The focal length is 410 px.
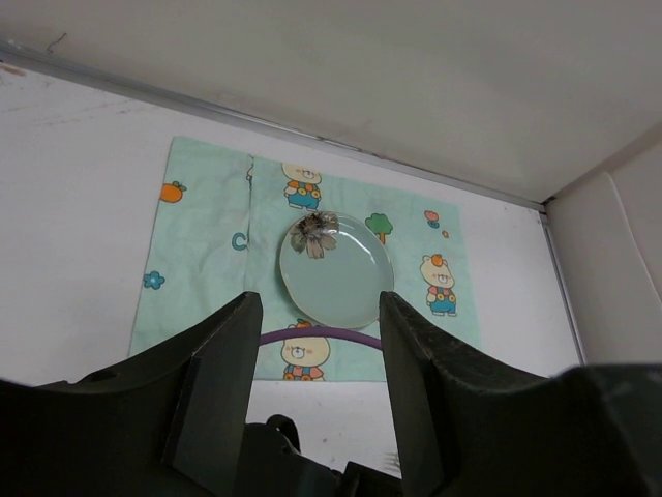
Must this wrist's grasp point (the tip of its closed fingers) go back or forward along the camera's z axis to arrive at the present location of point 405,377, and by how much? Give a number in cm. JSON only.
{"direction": "back", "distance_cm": 5.2}

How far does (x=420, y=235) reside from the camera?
2.510 ft

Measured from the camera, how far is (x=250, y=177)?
0.657 meters

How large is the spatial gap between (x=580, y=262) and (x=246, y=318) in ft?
3.238

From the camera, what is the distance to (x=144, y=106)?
628 millimetres

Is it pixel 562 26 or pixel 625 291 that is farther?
pixel 625 291

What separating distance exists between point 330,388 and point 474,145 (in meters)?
0.553

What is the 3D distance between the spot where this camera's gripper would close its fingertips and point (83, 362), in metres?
0.433

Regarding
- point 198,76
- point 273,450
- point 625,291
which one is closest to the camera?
point 273,450

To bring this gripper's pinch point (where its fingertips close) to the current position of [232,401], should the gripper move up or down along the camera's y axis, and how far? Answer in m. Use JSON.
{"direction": "down", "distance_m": 0.023}

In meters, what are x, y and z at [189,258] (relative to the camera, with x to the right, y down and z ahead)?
(-0.200, 0.006, 0.561)

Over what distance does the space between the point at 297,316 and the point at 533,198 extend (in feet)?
2.349

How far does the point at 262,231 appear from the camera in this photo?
0.624 m

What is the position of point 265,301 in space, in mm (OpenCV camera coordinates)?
(-98, 68, 582)

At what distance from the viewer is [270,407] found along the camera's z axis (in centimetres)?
52.8

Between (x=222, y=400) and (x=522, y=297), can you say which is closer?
(x=222, y=400)

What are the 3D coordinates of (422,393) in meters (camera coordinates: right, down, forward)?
(0.017, 0.027, 0.078)

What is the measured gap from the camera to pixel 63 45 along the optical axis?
22.72 inches

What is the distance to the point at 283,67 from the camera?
62.8cm

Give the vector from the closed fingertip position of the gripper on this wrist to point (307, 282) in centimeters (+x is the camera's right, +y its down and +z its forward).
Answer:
(-3.4, 2.6, 47.0)

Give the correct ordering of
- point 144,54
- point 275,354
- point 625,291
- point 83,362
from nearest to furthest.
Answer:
point 83,362 < point 275,354 < point 144,54 < point 625,291

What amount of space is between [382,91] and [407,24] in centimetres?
12.3

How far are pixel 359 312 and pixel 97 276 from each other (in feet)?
1.208

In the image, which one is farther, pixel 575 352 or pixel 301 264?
pixel 575 352

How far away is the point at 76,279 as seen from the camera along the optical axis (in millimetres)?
491

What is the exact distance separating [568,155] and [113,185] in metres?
0.864

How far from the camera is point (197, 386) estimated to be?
0.081 m
